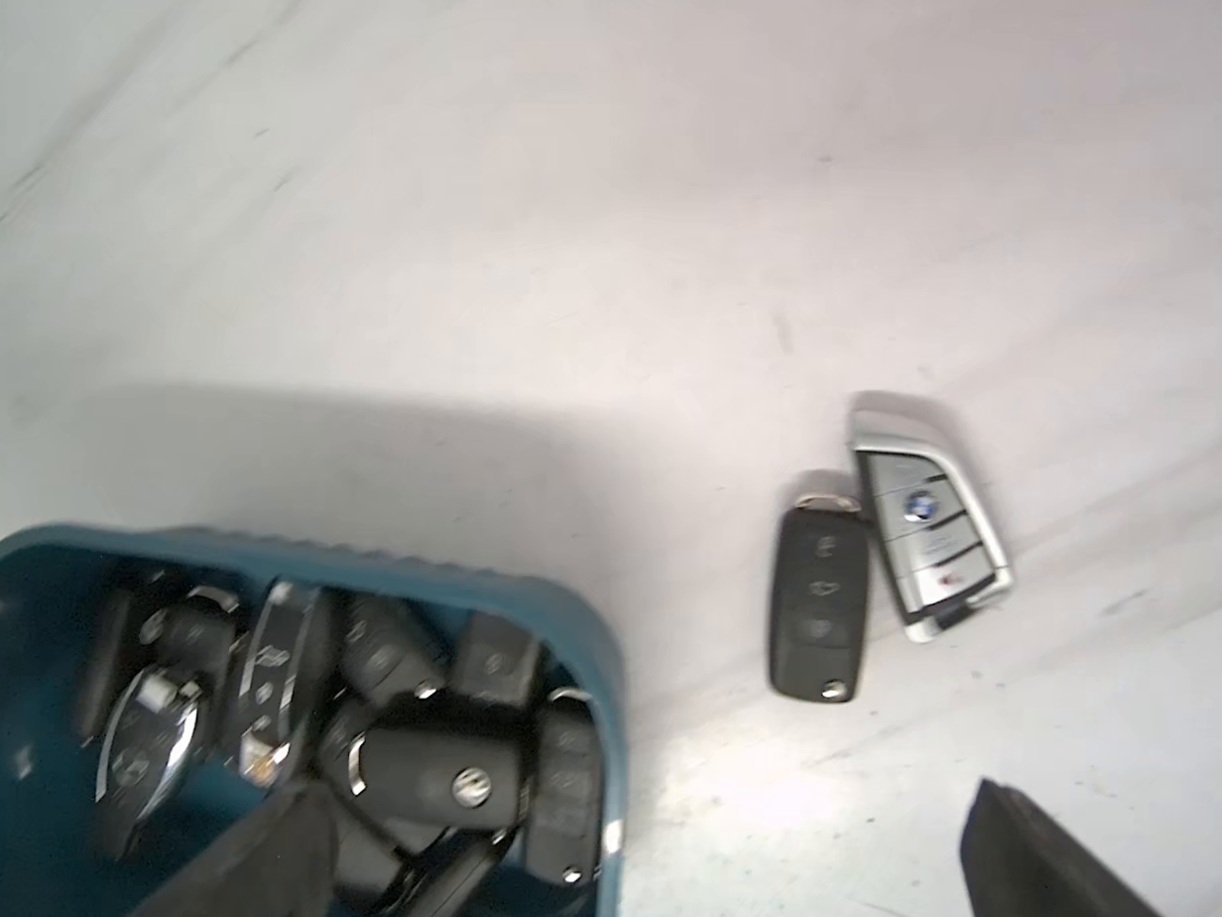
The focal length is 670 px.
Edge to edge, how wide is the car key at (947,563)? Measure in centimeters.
3 cm

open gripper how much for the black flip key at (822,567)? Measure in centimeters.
3 cm

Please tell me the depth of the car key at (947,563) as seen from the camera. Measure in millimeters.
226 mm

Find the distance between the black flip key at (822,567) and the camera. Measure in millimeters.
231 mm

